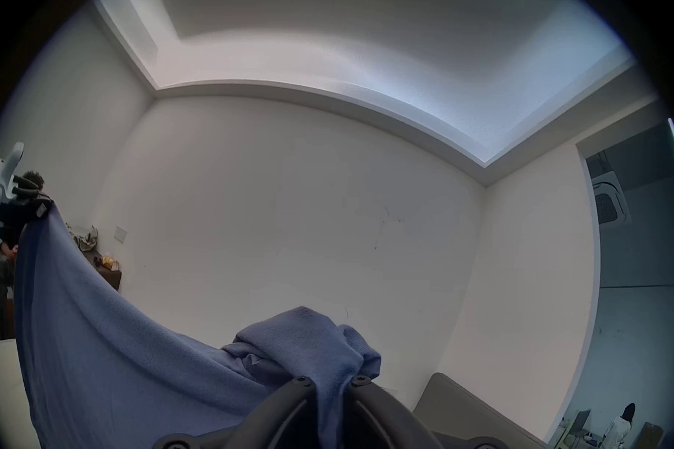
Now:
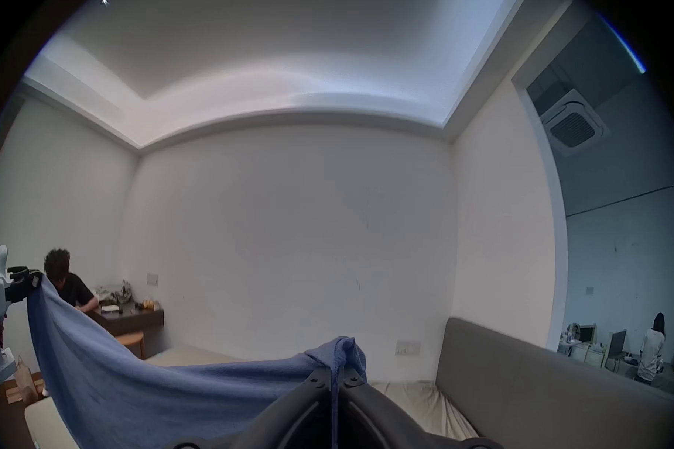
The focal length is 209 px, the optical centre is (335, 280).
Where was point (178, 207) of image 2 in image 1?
[172, 163]
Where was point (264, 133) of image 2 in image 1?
[292, 110]
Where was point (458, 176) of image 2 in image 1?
[485, 223]
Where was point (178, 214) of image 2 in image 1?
[169, 170]
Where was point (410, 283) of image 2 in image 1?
[404, 326]
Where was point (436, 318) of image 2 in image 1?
[421, 371]
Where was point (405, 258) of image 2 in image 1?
[407, 297]
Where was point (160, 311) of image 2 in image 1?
[118, 273]
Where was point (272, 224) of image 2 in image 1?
[267, 213]
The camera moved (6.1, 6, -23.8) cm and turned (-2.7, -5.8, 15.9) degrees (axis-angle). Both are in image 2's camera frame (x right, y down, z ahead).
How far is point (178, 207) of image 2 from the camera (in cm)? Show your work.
Match in image 1: (172, 163)
Lens distortion: too large to triangulate
Estimated depth ~ 140.7 cm
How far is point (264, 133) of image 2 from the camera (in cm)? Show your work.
Match in image 1: (292, 110)
Lens distortion: too large to triangulate
Estimated depth ~ 136.9 cm
